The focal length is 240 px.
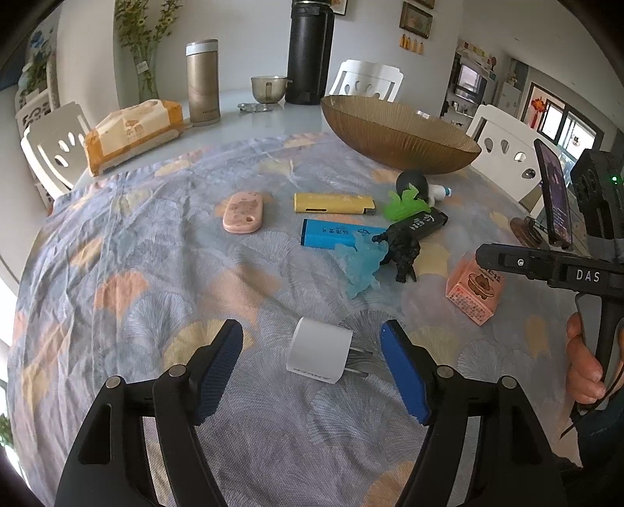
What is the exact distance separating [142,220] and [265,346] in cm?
17.9

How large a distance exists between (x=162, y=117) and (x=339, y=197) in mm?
356

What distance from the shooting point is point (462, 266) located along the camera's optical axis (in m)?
0.171

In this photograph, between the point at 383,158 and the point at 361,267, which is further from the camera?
the point at 383,158

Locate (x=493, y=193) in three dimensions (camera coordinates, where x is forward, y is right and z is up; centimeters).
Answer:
(33.0, 33.6, 12.3)

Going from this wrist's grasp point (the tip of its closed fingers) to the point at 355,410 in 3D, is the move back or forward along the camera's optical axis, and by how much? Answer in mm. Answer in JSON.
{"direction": "back", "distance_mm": 18}

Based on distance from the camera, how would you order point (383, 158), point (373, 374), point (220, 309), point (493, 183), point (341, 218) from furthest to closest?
1. point (493, 183)
2. point (383, 158)
3. point (341, 218)
4. point (220, 309)
5. point (373, 374)

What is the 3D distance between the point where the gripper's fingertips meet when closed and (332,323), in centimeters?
2.5

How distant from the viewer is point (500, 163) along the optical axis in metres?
0.551

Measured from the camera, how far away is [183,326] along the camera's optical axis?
0.135 m

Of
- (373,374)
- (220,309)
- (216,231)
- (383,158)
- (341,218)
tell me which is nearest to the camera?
(373,374)

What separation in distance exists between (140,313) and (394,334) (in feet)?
0.524

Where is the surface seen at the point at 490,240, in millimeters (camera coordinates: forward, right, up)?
(229, 218, 24)

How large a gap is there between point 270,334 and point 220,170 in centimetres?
22.0

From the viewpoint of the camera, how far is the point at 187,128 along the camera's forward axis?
0.404 m

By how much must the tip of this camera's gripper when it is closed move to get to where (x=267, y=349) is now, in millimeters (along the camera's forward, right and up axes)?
(4, -25, -18)

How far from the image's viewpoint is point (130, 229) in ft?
0.616

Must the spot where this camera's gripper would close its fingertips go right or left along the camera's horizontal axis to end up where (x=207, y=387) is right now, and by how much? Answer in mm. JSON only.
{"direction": "left", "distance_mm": 35}

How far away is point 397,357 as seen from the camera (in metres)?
0.089

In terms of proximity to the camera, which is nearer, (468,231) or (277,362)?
(277,362)

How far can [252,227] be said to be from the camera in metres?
0.194

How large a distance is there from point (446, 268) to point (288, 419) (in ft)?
0.582

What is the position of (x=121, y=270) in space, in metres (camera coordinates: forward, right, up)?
(0.157, -0.159, -0.008)

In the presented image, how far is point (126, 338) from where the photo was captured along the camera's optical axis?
12.0cm

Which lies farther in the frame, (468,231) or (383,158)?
(383,158)

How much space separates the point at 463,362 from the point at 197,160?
1.215 ft

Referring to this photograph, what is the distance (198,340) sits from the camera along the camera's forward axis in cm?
13.1
